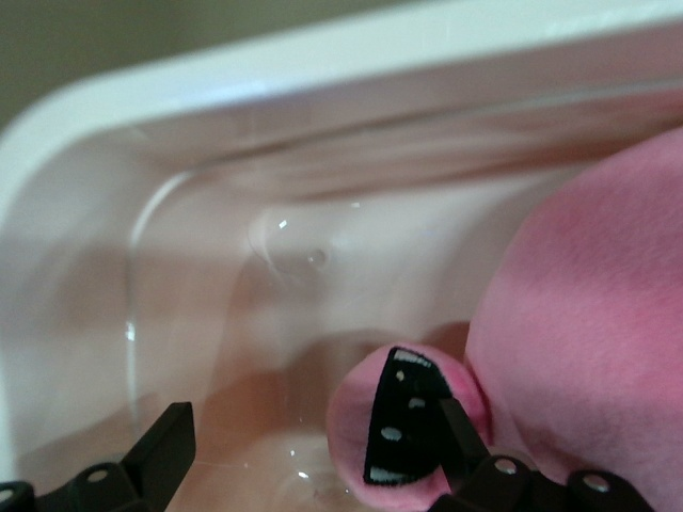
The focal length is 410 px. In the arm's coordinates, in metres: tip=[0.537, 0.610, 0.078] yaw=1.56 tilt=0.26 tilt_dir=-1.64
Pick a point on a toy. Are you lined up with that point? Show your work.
Toy: pixel (598, 321)
Where the gripper would land: (354, 352)
Error right in the image: about 0.097 m
Error up in the image: about 0.041 m
Image right, in the arm's axes = (cos(yaw), sin(yaw)) = (cos(1.56), sin(1.56)) = (0.011, 1.000)
Image up, in the arm's axes = (-sin(yaw), cos(yaw)) = (-1.000, 0.011)
Move = error right * image right + error up * image up = 0.097 * (0.011, 1.000) + 0.041 * (-1.000, 0.011) = (-0.040, 0.097) m
New position = tip + move = (0.537, 0.610) + (-0.040, 0.097) = (0.497, 0.707) m
Length of the move = sqrt((-0.040)^2 + 0.097^2) = 0.105 m
Lined up (within 0.02 m)? 0.105 >= 0.02, so no
